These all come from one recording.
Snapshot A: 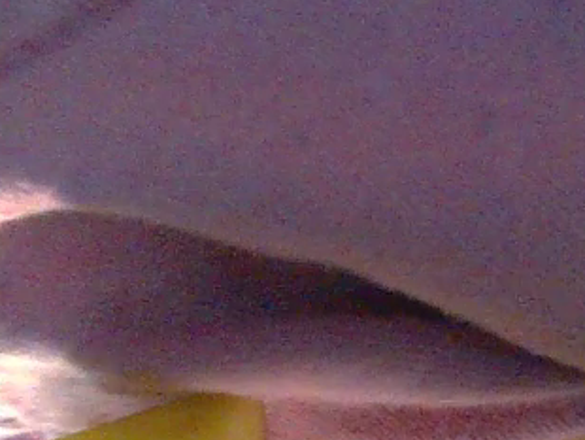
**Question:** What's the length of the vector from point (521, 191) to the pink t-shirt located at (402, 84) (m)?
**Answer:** 0.015 m

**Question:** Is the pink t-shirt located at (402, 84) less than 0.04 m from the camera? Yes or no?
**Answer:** No

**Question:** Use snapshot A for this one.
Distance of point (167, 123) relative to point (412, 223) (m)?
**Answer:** 0.025 m

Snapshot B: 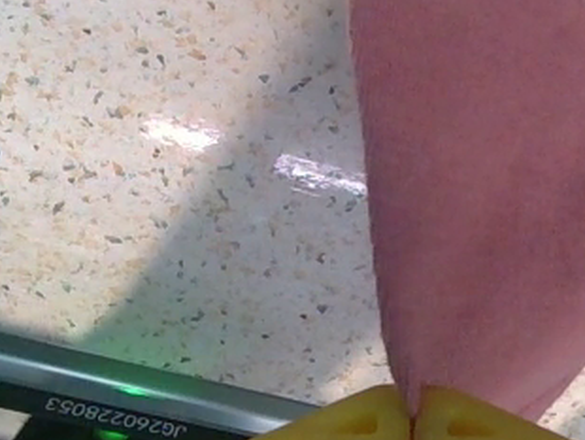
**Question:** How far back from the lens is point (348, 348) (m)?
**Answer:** 0.238 m

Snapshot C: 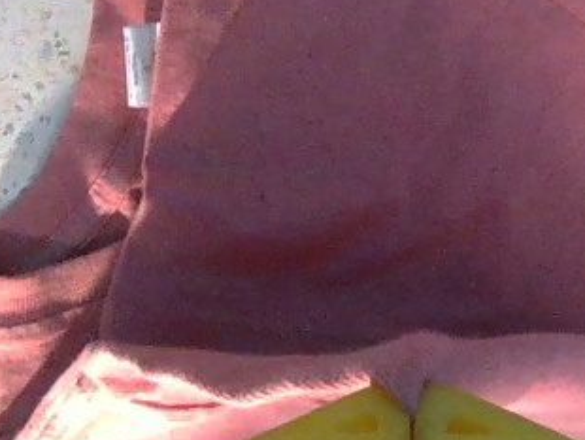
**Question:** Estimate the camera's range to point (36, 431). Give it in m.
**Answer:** 0.257 m

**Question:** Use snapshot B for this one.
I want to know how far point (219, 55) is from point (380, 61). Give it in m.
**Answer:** 0.047 m

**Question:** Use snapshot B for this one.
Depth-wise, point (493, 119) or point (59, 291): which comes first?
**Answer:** Point (493, 119)

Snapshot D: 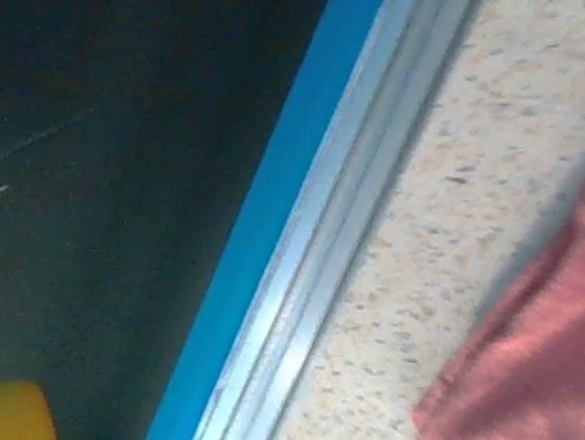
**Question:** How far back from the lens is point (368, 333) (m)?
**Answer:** 0.272 m

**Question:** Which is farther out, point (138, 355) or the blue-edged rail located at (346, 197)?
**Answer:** Point (138, 355)

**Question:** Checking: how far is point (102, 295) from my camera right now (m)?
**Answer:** 0.288 m

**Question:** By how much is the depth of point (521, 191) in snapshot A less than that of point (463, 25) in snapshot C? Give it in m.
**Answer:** 0.182 m

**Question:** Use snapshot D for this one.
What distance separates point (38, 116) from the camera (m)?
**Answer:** 0.224 m

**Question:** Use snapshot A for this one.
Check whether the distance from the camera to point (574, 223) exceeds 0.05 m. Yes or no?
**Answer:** Yes

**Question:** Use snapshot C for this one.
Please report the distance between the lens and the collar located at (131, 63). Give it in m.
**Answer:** 0.243 m

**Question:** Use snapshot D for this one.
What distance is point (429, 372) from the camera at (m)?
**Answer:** 0.257 m

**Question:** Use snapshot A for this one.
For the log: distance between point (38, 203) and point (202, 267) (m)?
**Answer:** 0.017 m

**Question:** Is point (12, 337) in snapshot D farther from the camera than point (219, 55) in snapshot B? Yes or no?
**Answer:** Yes

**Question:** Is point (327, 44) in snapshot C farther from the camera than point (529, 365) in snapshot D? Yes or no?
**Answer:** Yes

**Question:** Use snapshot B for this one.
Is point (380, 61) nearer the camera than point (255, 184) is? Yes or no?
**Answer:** Yes

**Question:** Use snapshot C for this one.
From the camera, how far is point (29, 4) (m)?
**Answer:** 0.243 m

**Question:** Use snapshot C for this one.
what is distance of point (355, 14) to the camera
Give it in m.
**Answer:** 0.246 m

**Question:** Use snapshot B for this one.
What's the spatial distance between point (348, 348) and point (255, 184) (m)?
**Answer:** 0.062 m

